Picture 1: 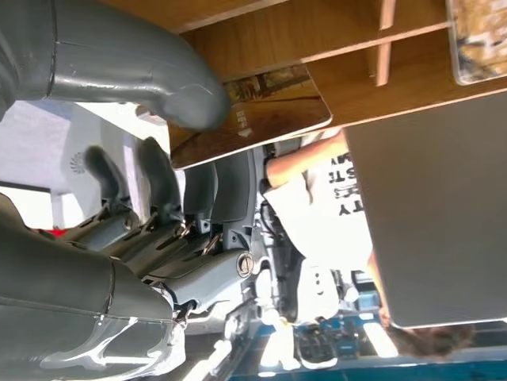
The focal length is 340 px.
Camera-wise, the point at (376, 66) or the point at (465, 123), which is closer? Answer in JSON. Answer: {"estimate": "point at (376, 66)"}
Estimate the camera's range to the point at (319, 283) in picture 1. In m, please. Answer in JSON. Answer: {"estimate_m": 1.975}
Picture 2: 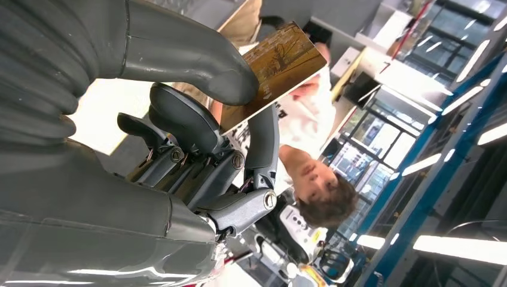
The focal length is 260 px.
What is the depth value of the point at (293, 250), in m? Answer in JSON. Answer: {"estimate_m": 1.813}
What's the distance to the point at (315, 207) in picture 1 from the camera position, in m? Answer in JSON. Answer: {"estimate_m": 1.046}
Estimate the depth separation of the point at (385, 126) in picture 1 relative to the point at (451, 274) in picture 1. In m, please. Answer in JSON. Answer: {"estimate_m": 0.039}
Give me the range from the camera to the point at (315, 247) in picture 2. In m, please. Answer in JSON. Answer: {"estimate_m": 1.815}
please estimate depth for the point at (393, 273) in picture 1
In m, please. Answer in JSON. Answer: {"estimate_m": 0.229}
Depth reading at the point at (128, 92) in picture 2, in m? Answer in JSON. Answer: {"estimate_m": 0.533}
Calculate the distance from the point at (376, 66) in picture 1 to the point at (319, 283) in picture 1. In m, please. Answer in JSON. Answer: {"estimate_m": 1.949}
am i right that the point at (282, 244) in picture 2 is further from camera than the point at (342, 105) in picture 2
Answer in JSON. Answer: {"estimate": false}
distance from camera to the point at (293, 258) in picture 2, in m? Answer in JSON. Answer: {"estimate_m": 1.795}
